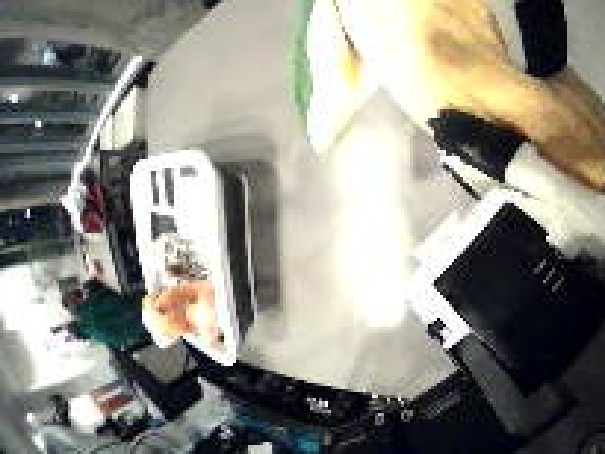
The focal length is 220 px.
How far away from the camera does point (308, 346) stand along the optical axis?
0.419m

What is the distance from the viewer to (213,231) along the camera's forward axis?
29.8 cm

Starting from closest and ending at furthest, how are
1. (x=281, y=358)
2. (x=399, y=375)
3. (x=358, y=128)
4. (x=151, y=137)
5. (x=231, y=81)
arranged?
(x=358, y=128), (x=399, y=375), (x=231, y=81), (x=281, y=358), (x=151, y=137)

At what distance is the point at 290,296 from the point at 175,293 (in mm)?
215

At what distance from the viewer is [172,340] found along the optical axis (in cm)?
39.9

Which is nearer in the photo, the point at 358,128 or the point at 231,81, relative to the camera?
the point at 358,128

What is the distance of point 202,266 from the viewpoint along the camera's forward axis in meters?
0.489

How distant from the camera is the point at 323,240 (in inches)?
13.97

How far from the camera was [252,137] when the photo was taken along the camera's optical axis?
38.8 centimetres

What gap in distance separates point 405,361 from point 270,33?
0.635 meters

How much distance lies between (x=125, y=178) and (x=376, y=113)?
2.986 m

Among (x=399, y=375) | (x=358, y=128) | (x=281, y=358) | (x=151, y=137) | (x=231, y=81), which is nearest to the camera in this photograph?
(x=358, y=128)

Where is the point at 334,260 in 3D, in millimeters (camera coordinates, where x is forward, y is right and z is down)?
(350, 51, 55)

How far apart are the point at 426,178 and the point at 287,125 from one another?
233 millimetres

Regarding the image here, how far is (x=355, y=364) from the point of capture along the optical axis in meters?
0.369

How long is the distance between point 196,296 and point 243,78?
43.1cm

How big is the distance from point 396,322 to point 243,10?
69.0 centimetres

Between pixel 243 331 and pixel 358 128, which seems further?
pixel 243 331

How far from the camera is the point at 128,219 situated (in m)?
2.273

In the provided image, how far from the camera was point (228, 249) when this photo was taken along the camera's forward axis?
33.8cm

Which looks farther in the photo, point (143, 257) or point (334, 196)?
point (143, 257)

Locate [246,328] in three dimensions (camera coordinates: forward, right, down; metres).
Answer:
(0.398, -0.107, 0.192)

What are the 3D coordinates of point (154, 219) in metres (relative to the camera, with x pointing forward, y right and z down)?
(0.484, -0.355, -0.011)
